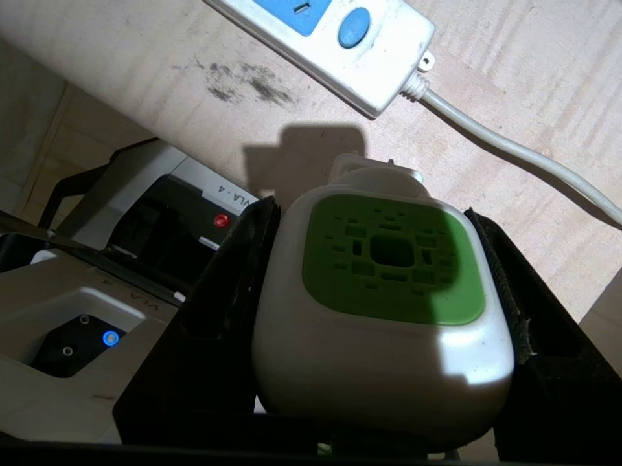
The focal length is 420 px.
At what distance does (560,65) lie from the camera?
0.757 ft

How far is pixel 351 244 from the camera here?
101mm

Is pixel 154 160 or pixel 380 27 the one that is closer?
pixel 380 27

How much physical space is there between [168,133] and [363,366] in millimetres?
213

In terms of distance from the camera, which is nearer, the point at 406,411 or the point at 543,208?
the point at 406,411

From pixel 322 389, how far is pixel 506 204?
0.202 metres

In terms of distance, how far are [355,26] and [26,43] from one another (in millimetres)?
183

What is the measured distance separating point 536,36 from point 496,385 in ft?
0.732

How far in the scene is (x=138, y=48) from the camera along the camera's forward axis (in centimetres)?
23.7

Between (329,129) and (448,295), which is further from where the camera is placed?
(329,129)

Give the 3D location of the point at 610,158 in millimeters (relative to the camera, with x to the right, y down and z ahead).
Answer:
(175, -43, 235)

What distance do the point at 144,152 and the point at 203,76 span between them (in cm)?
54.5

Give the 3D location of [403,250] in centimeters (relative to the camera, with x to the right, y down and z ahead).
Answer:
(2.3, 0.4, 10.5)

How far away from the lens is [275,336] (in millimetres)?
86

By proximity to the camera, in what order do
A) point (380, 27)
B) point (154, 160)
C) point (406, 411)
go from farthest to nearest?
point (154, 160), point (380, 27), point (406, 411)

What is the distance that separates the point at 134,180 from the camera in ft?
2.421

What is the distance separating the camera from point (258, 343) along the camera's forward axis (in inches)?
3.45

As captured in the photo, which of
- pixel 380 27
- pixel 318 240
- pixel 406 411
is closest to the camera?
pixel 406 411

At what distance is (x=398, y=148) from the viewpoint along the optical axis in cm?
24.2

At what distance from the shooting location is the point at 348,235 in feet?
0.351

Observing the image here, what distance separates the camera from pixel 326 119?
0.241 m

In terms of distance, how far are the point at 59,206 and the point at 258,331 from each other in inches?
33.12

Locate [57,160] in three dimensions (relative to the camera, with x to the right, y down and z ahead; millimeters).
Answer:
(-567, -164, 976)
